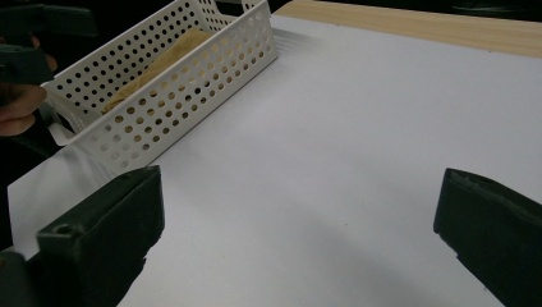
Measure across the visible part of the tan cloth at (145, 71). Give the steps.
Real size ≈ 18.7 cm
Edges: (111, 97), (202, 31)
Apparent size = √((202 − 111)² + (97 − 31)²) = 112 px
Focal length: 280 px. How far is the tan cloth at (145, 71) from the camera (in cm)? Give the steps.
Distance = focal length × real size / apparent size = 280 × 18.7 / 112 = 46.8 cm
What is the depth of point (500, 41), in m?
0.32
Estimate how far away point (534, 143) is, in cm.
21.2
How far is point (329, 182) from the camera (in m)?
0.25
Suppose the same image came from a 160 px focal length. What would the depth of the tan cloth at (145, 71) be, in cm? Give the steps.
Distance = focal length × real size / apparent size = 160 × 18.7 / 112 = 26.7 cm
